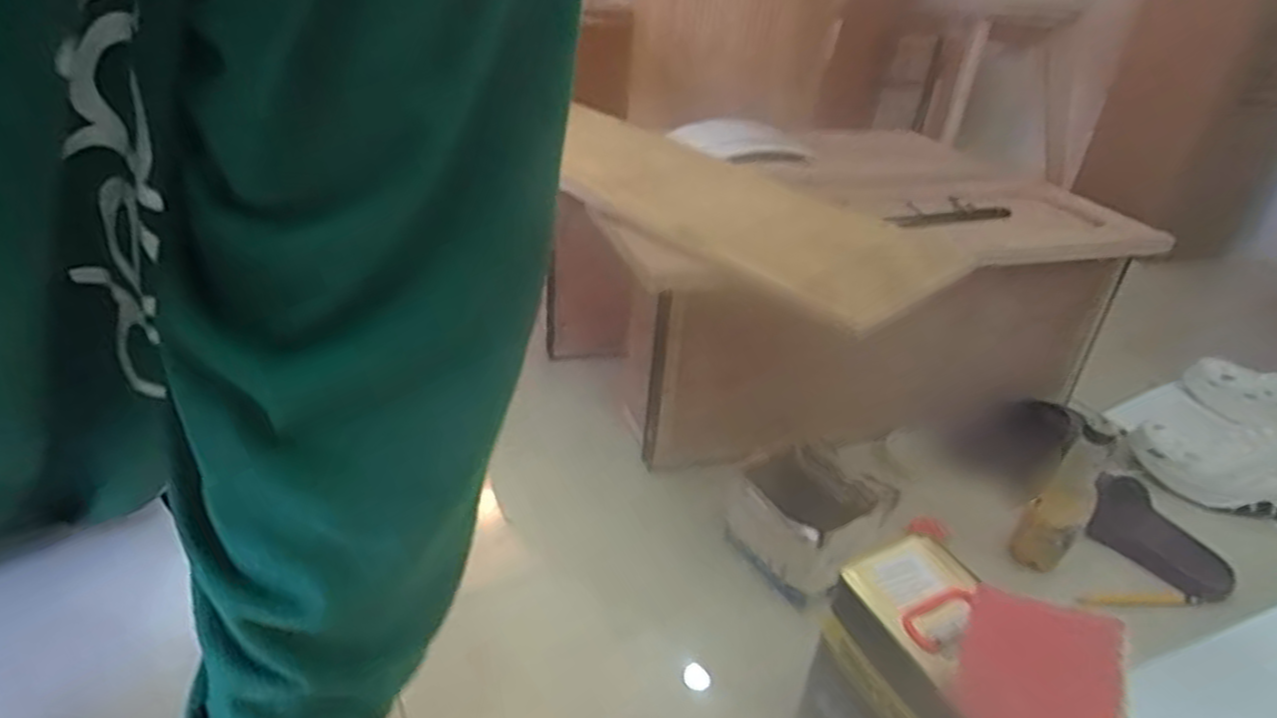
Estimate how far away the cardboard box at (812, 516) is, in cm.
82.3
